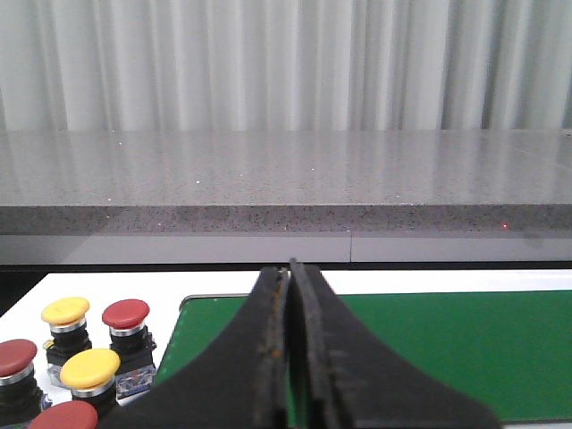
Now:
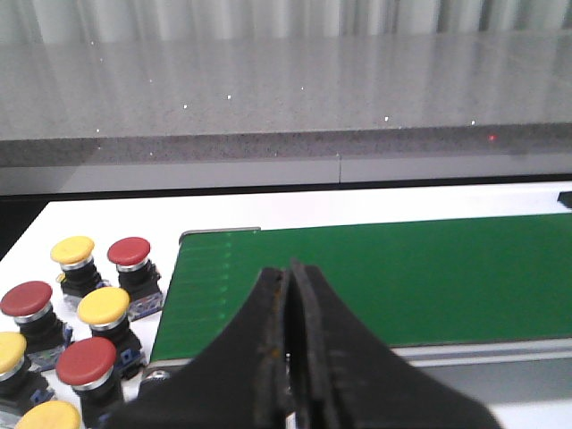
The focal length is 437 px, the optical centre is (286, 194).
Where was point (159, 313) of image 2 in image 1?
hidden
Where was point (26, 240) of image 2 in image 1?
[18, 309]
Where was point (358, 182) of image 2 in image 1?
[370, 261]
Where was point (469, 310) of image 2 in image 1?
[502, 386]
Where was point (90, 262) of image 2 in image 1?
[83, 326]
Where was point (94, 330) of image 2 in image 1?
[75, 396]
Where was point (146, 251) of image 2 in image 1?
[143, 314]
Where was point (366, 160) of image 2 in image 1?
[378, 237]
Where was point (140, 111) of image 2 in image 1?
[152, 185]
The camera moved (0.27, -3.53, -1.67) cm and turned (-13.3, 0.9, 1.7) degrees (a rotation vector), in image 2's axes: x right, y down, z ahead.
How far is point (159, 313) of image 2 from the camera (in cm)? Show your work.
Same point in image 1: hidden, so can't triangulate
Estimated depth: about 43.6 cm
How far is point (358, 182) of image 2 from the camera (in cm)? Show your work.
Same point in image 1: (370, 261)
Lens distortion: small
Corrected for the turn = (370, 261) rotated by (13.3, -0.9, -1.7) degrees = (363, 157)
Parallax in y = 157 - 182 = -25 px
Pixels from centre = 157 - 194 = -37 px
Depth = (focal length * move down - pixels from centre * move ahead) / parallax = (437 * (-3.53) - (-37) * (-1.67)) / (-25) = (-1542.61 - 61.79) / (-25) = -1604.4 / (-25) = 64.2 cm
